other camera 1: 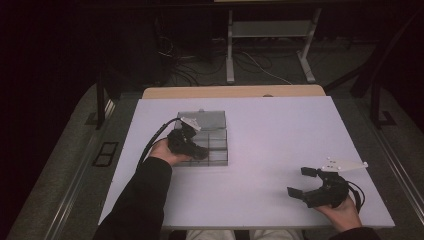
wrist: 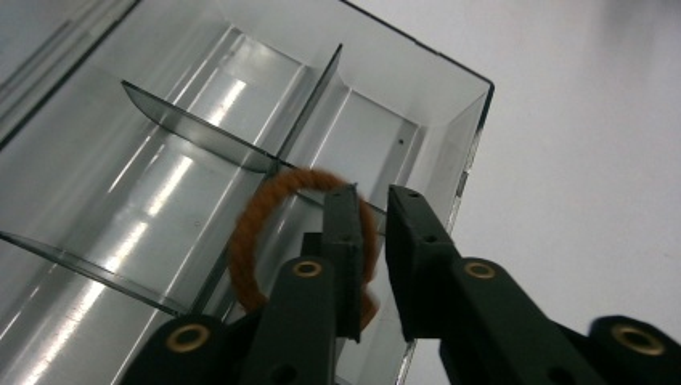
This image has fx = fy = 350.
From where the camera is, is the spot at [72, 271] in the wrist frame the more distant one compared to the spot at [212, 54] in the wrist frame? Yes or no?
no
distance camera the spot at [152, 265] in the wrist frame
12.8 centimeters
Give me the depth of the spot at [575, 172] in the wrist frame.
19.3 centimeters
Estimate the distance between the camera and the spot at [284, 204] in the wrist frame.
14.6 centimeters
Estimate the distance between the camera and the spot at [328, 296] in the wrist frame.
6.3 centimeters
